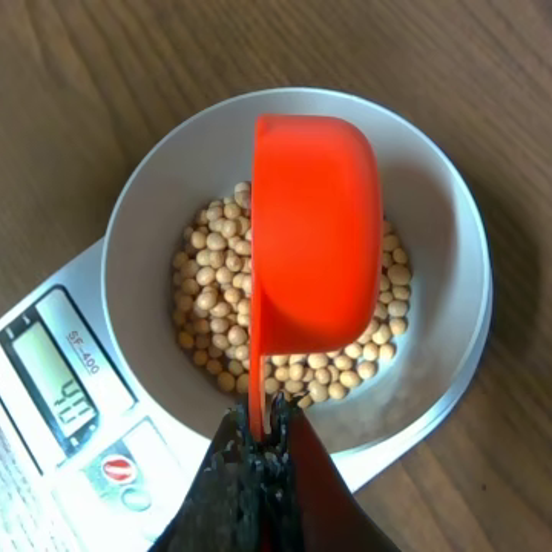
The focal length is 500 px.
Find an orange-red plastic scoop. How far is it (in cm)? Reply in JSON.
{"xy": [312, 230], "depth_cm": 10.0}
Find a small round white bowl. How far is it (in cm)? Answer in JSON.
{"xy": [448, 207], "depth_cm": 16.0}
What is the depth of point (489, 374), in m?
0.219
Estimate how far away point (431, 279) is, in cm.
17.5
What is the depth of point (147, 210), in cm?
17.5
